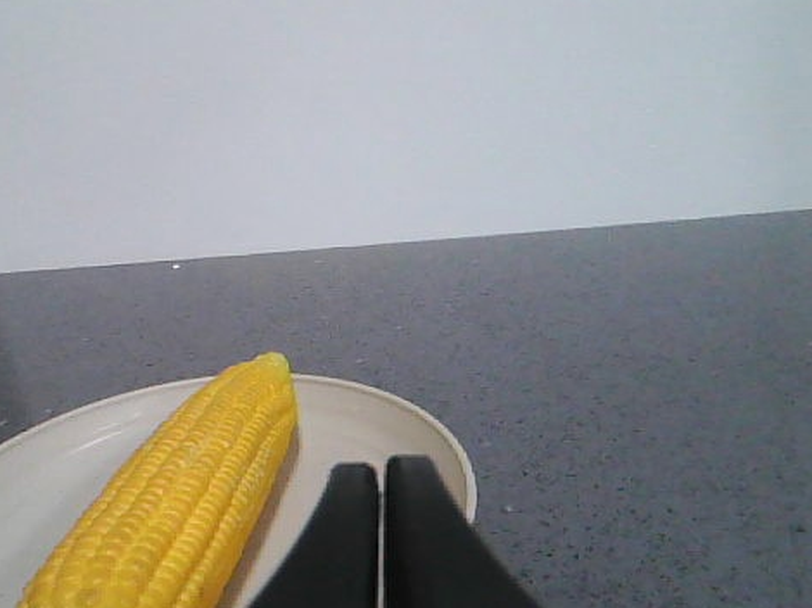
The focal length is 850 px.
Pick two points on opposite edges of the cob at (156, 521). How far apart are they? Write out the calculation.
Real span ≈ 4.7 cm
Edge pixels: (109, 483), (227, 579)
Apparent span = √((227 − 109)² + (579 − 483)²) = 152 px
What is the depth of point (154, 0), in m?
0.62
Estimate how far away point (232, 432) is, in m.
0.30
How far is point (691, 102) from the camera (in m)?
0.66
